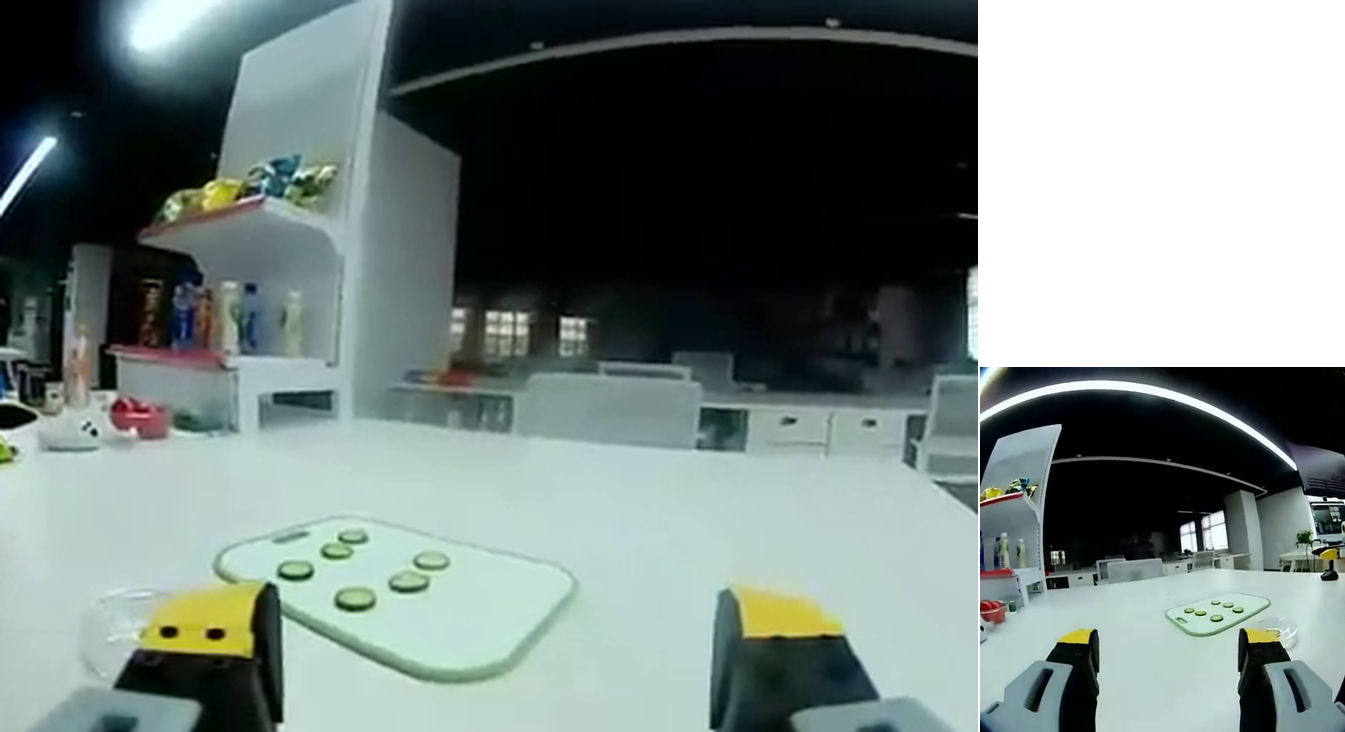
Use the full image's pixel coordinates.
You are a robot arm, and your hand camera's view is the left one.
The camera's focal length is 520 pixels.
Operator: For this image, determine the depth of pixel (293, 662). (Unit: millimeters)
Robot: The depth is 274 millimeters.
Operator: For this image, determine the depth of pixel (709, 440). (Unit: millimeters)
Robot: The depth is 2414 millimeters.
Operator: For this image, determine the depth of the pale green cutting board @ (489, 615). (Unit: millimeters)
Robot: The depth is 352 millimeters.
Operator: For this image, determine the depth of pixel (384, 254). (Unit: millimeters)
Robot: The depth is 3352 millimeters.
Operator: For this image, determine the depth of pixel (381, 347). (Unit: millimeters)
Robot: The depth is 3328 millimeters.
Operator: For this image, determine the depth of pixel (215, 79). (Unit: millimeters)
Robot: The depth is 2924 millimeters.
